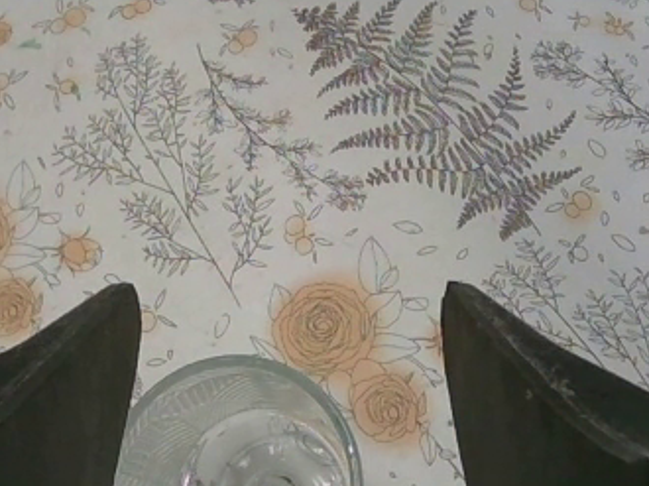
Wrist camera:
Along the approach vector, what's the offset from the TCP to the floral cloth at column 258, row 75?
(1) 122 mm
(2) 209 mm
(2)
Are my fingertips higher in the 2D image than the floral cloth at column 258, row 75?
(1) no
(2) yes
(1)
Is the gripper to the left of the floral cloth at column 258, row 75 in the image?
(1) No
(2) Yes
(1)
